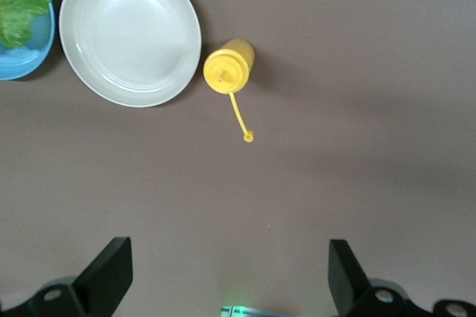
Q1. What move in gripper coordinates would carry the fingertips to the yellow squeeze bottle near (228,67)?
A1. Left: 1.6 cm, up: 9.7 cm, forward: 19.2 cm

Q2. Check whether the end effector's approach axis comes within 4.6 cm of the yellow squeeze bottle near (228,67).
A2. No

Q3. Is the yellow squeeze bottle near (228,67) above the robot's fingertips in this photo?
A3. Yes

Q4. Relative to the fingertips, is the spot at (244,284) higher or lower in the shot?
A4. Lower

